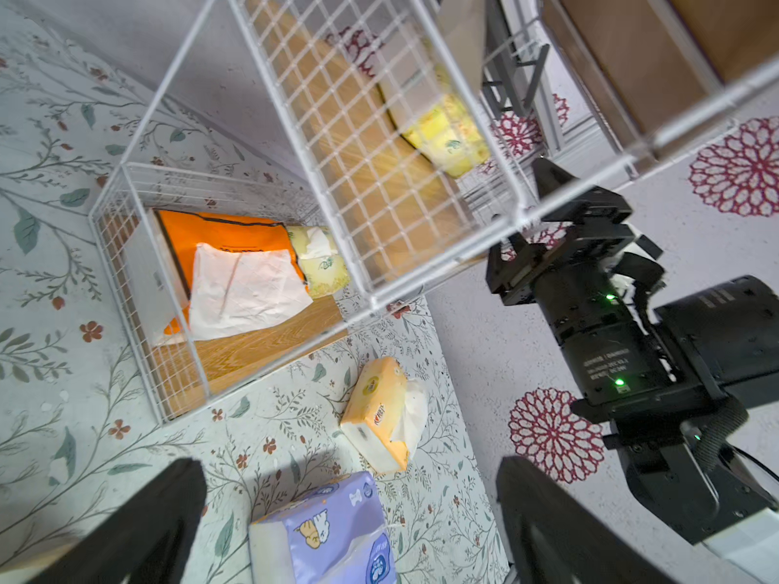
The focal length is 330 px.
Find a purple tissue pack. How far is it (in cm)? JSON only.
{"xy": [322, 540], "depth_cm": 29.0}
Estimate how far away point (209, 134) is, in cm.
46.7
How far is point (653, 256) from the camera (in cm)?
28.1
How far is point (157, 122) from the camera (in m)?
0.406
